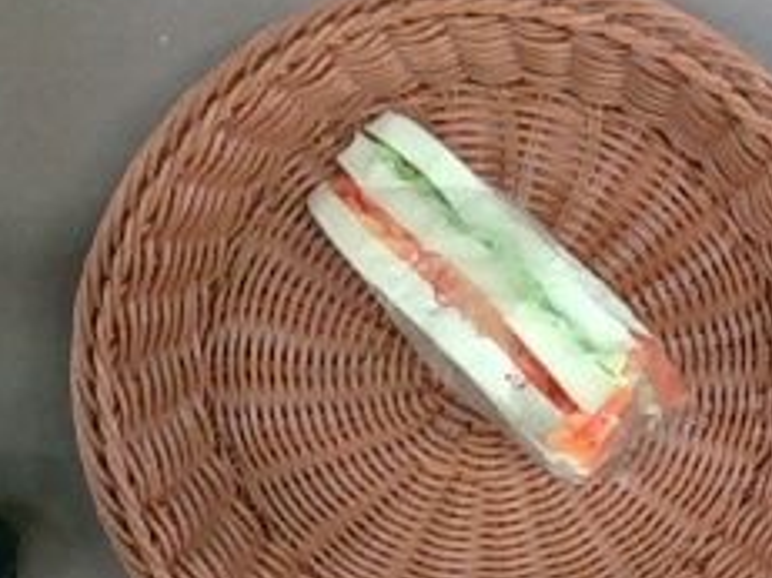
<question>Which would the camera see as farther away: the sandwich or the round reddish-brown basket?</question>
<answer>I think the round reddish-brown basket.</answer>
<question>Grasp planning: width of the sandwich?</question>
<answer>Somewhere near 5.2 centimetres.</answer>
<question>I'd like to know the distance between the sandwich at pixel column 492, row 292 and the round reddish-brown basket at pixel column 175, row 489.</question>
<answer>That's roughly 16.3 centimetres.</answer>
